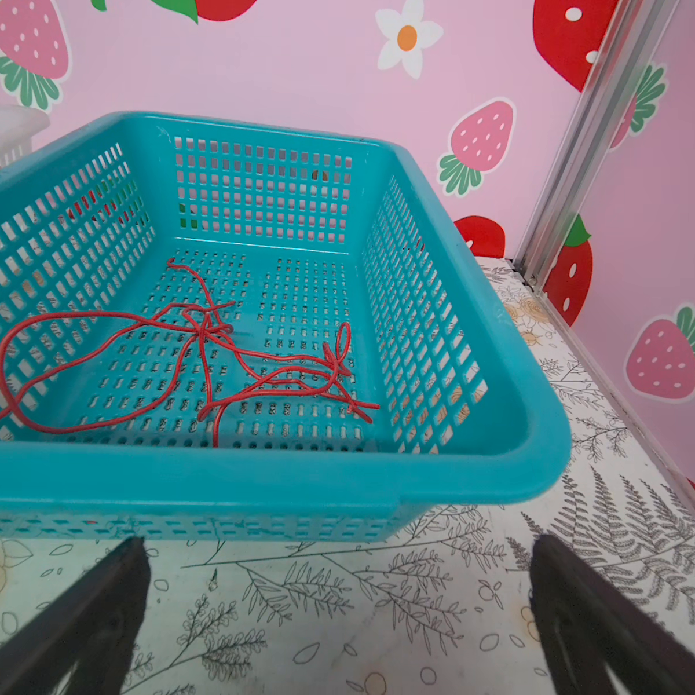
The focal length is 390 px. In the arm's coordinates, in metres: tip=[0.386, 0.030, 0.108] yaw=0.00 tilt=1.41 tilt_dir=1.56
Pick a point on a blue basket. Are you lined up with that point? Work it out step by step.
Blue basket: pixel (151, 475)
Spot straight below the gripper: (306, 690)
Error right in the image ≈ -0.047 m
Error up in the image ≈ 0.014 m
Image right, in the arm's axes = (cos(yaw), sin(yaw)) = (cos(0.00), sin(0.00)) = (1.000, 0.000)
Image up, in the arm's axes = (-sin(yaw), cos(yaw)) = (0.000, 1.000)
Move = error right · image right + error up · image up = -0.047 · (1.000, 0.000) + 0.014 · (0.000, 1.000) = (-0.047, 0.014) m
Goal = tip + move = (0.386, 0.030) + (-0.047, 0.014) = (0.339, 0.044) m
Length of the move = √((-0.047)² + 0.014²) = 0.049 m
Lined up (within 0.02 m)? 0.049 ≥ 0.02, so no
